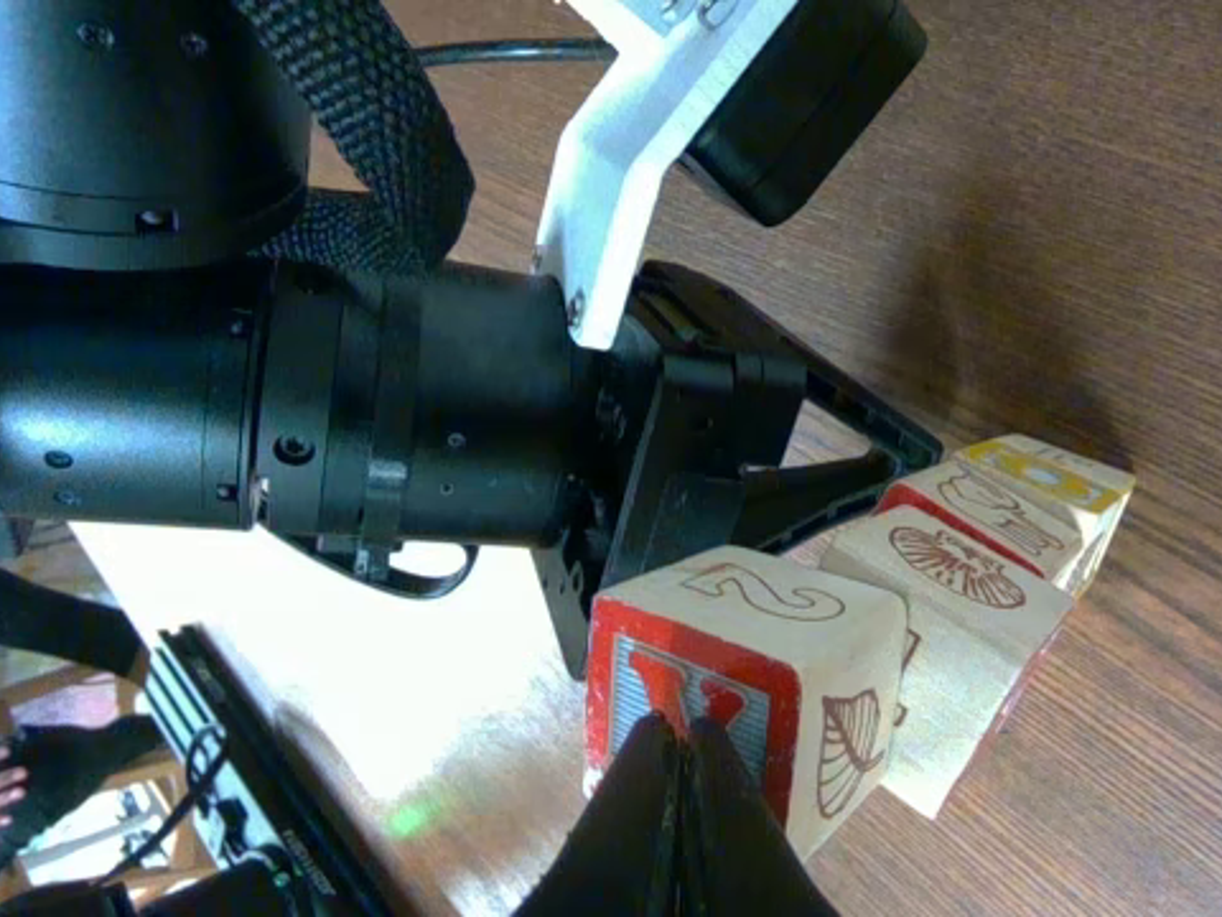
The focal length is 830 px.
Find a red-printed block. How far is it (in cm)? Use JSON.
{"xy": [739, 638], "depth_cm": 9.2}
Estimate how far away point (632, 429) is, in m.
0.14
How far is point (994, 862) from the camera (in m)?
0.23
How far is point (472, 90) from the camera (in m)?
0.34
